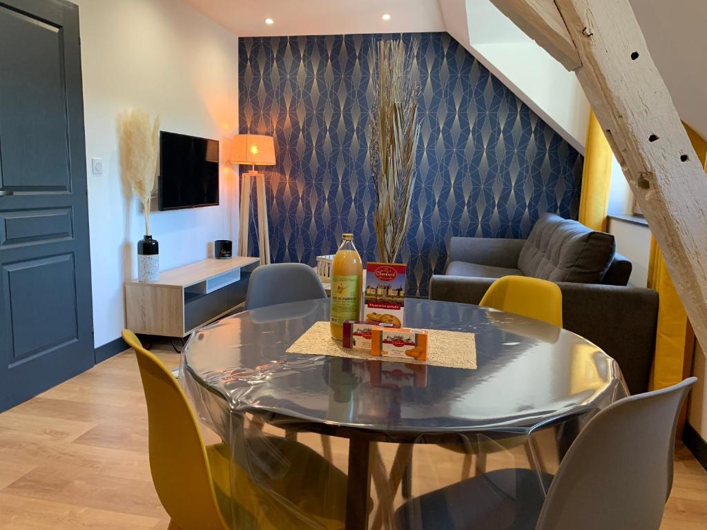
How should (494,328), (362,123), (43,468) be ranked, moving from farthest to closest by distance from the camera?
(362,123)
(43,468)
(494,328)

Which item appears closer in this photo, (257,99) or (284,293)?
(284,293)

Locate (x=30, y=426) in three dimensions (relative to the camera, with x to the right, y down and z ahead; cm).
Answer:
(-154, 77, 259)

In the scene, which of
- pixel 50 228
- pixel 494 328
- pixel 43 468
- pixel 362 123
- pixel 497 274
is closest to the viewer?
pixel 494 328

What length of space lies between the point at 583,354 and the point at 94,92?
3.20 meters

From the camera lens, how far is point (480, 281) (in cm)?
299

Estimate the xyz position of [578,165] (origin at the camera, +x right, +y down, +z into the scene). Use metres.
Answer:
(2.08, -0.91, 5.00)

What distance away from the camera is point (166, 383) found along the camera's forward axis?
1132 mm

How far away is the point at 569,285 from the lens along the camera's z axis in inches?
111

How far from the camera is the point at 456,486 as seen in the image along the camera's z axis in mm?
1248

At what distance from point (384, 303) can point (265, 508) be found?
600mm

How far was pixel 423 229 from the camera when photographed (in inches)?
210

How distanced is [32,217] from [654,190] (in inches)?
114

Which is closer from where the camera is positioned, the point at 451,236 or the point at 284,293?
the point at 284,293

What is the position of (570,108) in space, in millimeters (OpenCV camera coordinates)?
(1875, -1356, 4680)

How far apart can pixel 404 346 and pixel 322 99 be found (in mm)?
4350

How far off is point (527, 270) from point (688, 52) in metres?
2.32

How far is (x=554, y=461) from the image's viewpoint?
45.7 inches

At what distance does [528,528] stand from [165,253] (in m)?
3.69

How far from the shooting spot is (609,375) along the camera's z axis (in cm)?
133

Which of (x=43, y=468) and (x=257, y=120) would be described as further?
(x=257, y=120)

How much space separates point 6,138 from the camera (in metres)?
2.70

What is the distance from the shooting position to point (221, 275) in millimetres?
4449
